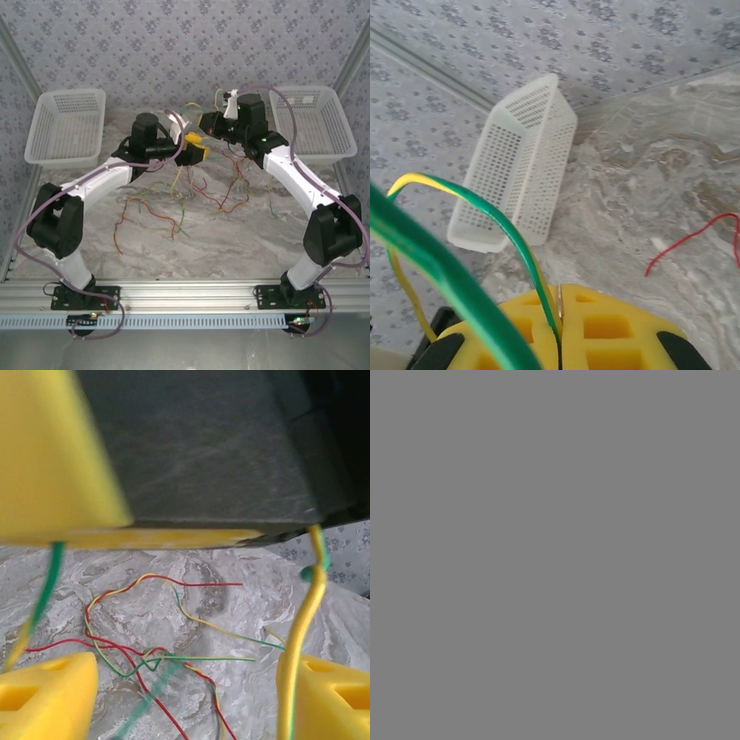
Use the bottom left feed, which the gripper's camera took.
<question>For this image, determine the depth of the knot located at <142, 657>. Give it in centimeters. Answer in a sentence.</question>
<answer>It's 36.0 cm away.</answer>
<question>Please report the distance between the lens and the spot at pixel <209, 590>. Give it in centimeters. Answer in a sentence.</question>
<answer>I'd estimate 48.3 cm.</answer>
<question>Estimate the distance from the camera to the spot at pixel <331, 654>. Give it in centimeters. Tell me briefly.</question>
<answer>Roughly 45.8 cm.</answer>
